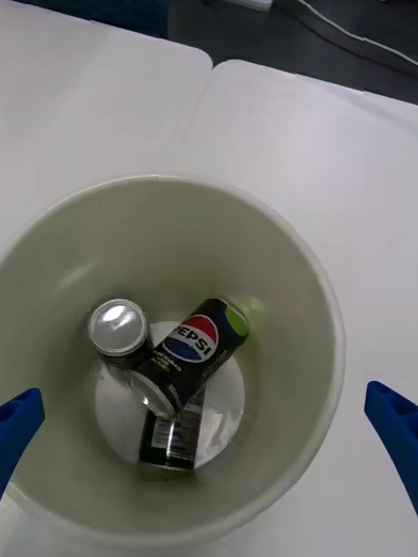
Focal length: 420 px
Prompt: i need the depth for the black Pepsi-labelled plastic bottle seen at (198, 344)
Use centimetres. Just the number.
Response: 34.8

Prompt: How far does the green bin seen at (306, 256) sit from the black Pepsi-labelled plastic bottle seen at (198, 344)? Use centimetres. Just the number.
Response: 13.7

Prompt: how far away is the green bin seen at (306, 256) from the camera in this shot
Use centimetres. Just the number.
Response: 24.9

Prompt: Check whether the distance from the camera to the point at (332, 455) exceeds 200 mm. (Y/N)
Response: Y.

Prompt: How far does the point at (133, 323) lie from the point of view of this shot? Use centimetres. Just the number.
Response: 33.9

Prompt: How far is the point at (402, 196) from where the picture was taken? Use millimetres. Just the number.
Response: 551

